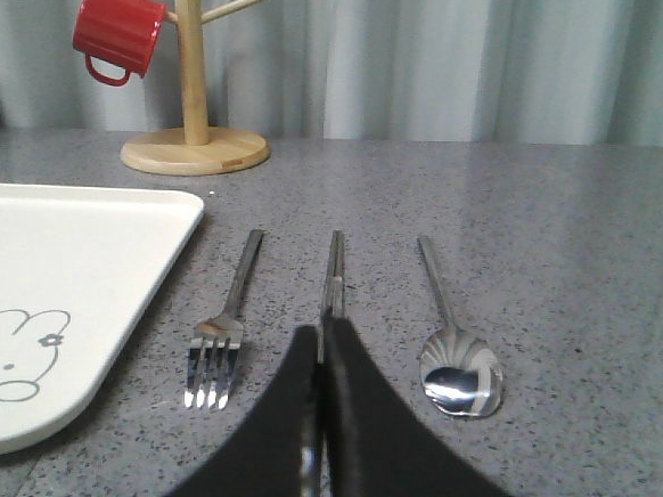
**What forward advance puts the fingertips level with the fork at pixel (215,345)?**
~12.6 cm

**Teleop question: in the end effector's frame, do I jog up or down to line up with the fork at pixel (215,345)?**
Down

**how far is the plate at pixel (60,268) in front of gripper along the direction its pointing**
~21.7 cm

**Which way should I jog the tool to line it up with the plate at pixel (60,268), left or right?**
Left

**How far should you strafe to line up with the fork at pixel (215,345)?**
Left: 5.0 cm

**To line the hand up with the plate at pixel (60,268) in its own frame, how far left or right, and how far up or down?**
Left: 16.2 cm, down: 8.6 cm

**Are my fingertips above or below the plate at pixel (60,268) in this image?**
Below

